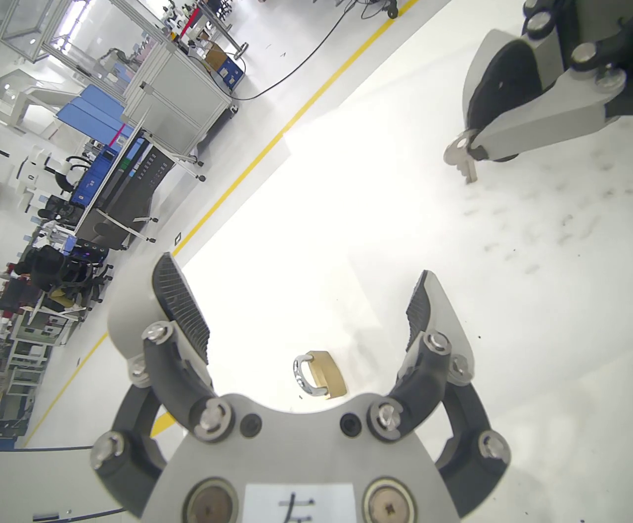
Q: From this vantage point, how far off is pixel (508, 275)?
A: That's 0.18 meters.
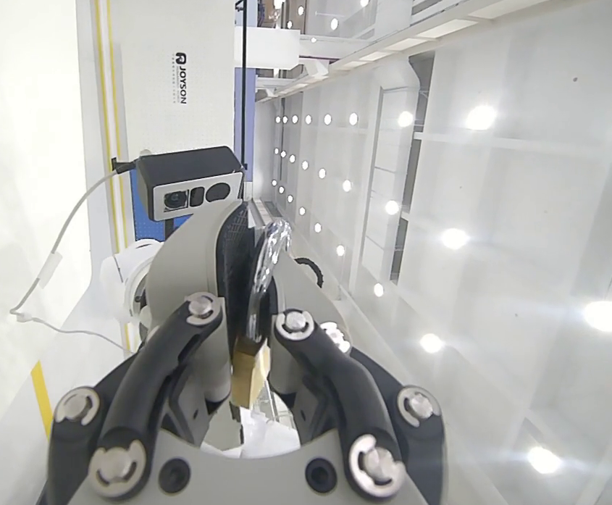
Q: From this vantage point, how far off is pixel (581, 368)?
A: That's 5.89 meters.
